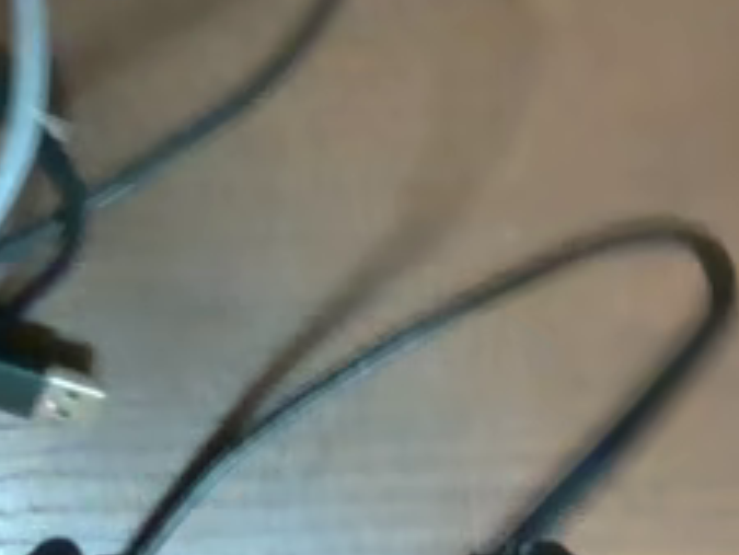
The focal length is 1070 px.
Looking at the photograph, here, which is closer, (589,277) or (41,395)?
(41,395)

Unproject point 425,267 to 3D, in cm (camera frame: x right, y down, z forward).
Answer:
(1.3, -0.3, 26.1)

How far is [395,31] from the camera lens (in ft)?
0.821

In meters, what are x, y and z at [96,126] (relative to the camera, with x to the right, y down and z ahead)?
(-0.060, -0.033, 0.231)

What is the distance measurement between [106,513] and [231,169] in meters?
0.084

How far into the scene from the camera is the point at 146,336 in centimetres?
24.2

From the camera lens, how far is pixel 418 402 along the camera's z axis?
0.872 ft

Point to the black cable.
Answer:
[563,257]

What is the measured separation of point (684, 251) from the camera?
11.17 inches

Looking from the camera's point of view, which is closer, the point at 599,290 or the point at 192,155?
the point at 192,155

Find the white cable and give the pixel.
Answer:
(41, 60)

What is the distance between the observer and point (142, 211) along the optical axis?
0.778ft

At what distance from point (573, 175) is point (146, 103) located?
108 mm

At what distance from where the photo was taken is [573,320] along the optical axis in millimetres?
276

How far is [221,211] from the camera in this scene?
24.3cm

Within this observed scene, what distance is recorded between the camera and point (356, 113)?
0.250m

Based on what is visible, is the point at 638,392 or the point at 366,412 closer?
the point at 366,412

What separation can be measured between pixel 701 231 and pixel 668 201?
0.51 inches

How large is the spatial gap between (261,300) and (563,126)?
3.43 inches
